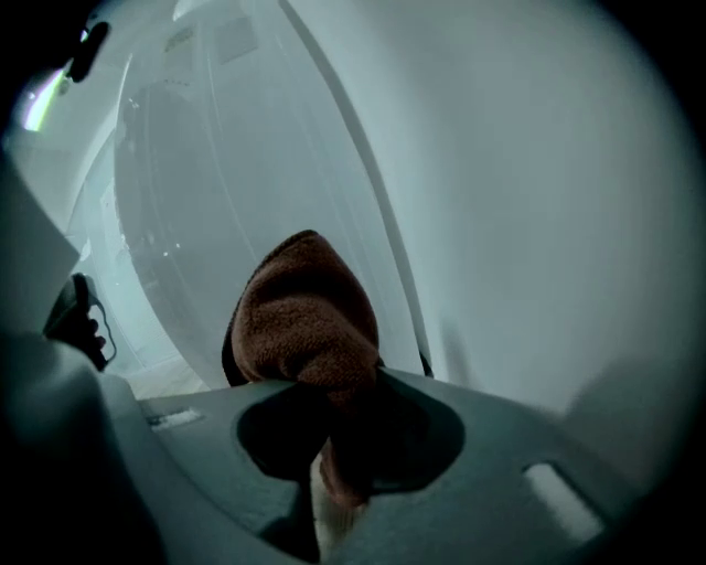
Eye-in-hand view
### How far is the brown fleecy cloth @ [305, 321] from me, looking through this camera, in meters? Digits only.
0.082

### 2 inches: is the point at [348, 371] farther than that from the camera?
Yep.

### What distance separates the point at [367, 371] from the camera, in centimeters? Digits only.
8.2

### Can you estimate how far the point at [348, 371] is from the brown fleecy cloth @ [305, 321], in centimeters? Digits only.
3.3

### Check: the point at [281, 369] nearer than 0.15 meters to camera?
Yep.

